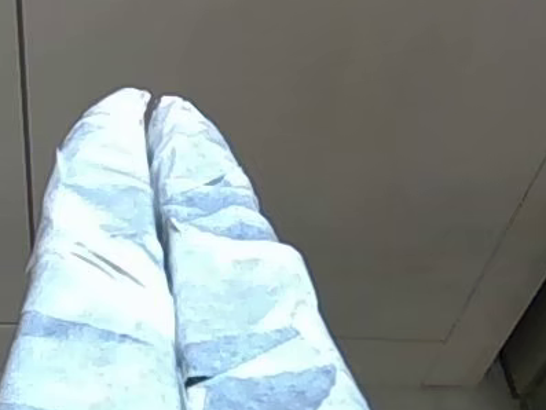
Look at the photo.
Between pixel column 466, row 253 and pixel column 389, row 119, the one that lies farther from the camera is pixel column 466, row 253.
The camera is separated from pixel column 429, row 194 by 88 cm.
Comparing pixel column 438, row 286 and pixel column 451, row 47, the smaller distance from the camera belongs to pixel column 451, row 47.
